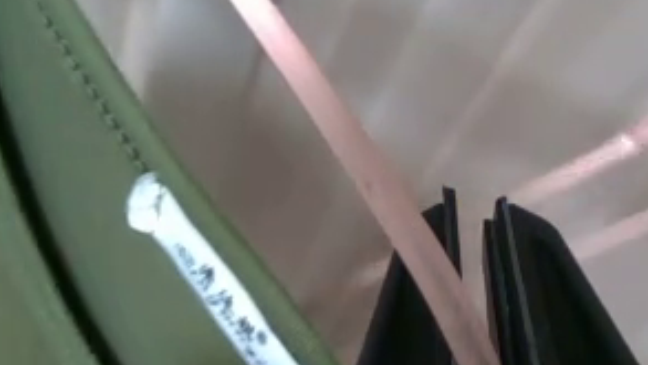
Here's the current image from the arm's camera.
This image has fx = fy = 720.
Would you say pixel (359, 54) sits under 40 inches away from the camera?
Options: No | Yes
Yes
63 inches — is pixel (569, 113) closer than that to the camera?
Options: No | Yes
Yes
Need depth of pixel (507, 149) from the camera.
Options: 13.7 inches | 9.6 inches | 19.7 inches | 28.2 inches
28.2 inches
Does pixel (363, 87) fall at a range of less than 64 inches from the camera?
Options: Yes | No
Yes
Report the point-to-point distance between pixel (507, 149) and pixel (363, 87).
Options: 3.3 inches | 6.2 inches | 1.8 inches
6.2 inches
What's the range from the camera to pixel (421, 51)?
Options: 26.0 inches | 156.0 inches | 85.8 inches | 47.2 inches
26.0 inches
